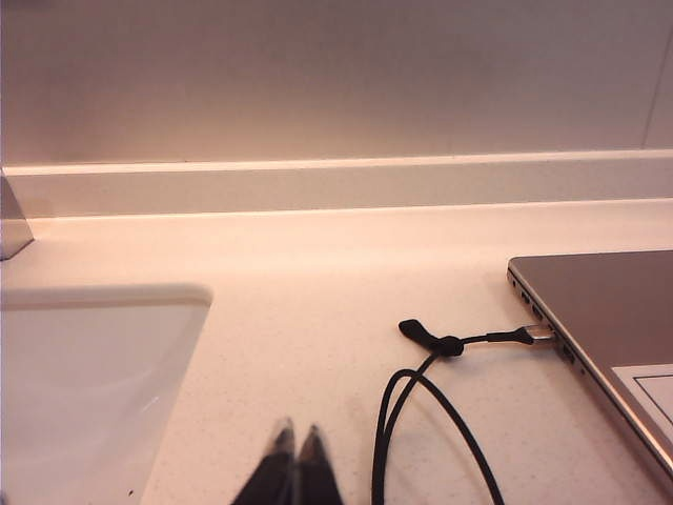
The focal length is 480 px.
the point at x=184, y=230-the point at x=528, y=443 closer to camera	point at x=528, y=443
the point at x=512, y=471 z-depth (centimeters)	22
camera depth of the point at x=261, y=326 (centimeters)	33
which farther the point at x=340, y=451 vs the point at x=380, y=214	point at x=380, y=214
the point at x=318, y=58 z distance from camera (centimeters)	46
3D distance between the point at x=340, y=451 and the point at x=380, y=214 (centimeters)	32
dist the point at x=261, y=326 to the point at x=512, y=471 (centimeters)	18
